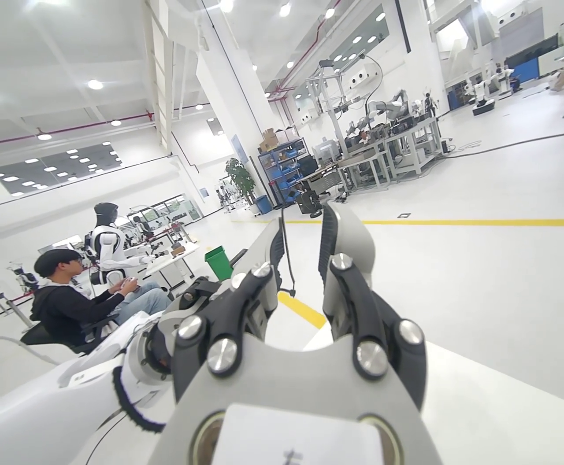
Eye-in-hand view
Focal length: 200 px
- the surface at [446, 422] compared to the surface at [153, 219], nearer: the surface at [446, 422]
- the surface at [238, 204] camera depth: 707 centimetres
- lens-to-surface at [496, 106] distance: 508 centimetres
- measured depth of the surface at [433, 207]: 225 centimetres
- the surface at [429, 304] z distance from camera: 122 centimetres
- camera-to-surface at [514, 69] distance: 479 centimetres
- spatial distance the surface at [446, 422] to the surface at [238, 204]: 724 centimetres
